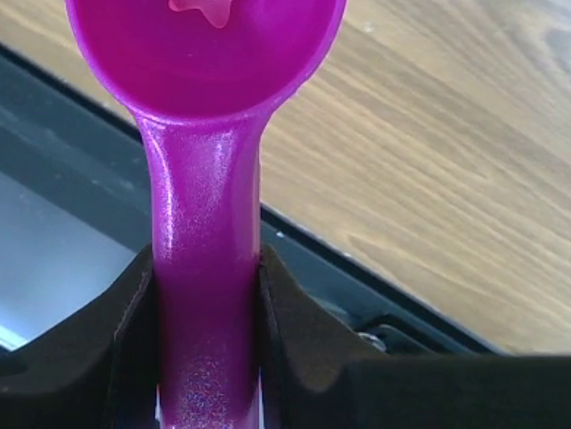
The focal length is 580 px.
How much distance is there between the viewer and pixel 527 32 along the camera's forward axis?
229 mm

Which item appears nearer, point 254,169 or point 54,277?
point 254,169

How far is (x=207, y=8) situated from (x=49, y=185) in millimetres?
356

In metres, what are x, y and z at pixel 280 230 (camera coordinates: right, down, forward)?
(-0.004, 0.010, 0.382)

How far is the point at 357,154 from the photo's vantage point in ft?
1.006

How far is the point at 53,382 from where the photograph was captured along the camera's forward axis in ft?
0.213

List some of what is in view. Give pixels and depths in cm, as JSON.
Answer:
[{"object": "magenta scoop", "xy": [199, 44], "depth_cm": 11.4}]

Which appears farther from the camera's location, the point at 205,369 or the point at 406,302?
the point at 406,302

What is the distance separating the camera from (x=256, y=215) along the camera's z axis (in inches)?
4.84

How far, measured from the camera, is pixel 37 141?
1.275ft

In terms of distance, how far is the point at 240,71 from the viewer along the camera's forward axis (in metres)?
0.114

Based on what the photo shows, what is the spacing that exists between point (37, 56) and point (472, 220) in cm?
26.5

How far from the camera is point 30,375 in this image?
0.069 m

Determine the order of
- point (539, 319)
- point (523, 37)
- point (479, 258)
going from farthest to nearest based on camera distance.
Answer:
point (539, 319), point (479, 258), point (523, 37)

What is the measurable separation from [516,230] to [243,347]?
22.9cm

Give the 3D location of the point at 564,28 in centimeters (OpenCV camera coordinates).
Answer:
(10.6, -7.1, 22.4)

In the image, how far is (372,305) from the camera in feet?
1.354

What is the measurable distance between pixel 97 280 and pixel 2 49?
25.4 cm
